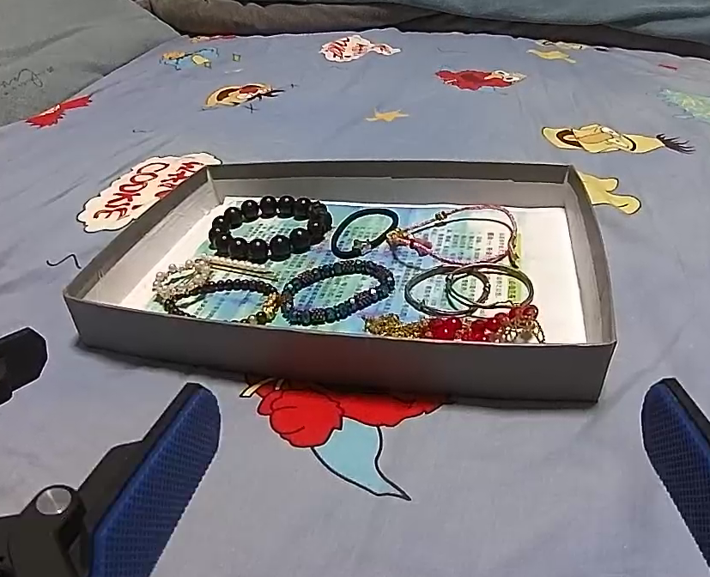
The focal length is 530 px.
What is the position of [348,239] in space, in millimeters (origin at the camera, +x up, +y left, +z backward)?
(33, 5, -363)

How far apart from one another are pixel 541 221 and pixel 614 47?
841mm

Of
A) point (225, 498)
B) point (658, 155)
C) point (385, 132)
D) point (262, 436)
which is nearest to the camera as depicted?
point (225, 498)

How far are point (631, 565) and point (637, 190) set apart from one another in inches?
12.96

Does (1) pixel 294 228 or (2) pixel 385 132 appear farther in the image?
(2) pixel 385 132

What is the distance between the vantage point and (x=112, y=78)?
0.82 meters

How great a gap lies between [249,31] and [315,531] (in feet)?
3.86

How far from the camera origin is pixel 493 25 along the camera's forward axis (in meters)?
1.00

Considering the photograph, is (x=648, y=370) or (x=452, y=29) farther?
(x=452, y=29)

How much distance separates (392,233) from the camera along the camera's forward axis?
14.13 inches

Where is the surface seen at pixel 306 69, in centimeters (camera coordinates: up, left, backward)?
(34.9, 8.6, -80.0)

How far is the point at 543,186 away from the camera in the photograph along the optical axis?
356mm

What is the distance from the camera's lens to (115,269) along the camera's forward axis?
32.7 centimetres

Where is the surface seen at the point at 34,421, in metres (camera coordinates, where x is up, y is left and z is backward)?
(-0.073, 0.173, -0.239)

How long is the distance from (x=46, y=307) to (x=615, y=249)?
15.35 inches

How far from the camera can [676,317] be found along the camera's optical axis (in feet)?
0.83

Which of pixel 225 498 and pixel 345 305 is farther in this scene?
pixel 345 305

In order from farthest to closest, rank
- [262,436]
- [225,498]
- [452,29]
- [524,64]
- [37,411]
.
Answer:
[452,29] > [524,64] > [37,411] > [262,436] > [225,498]

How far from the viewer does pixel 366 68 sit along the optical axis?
2.564 feet

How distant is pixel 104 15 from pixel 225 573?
1.24 metres

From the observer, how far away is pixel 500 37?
0.97m

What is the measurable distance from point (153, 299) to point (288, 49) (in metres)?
0.76

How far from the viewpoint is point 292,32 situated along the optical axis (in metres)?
1.10
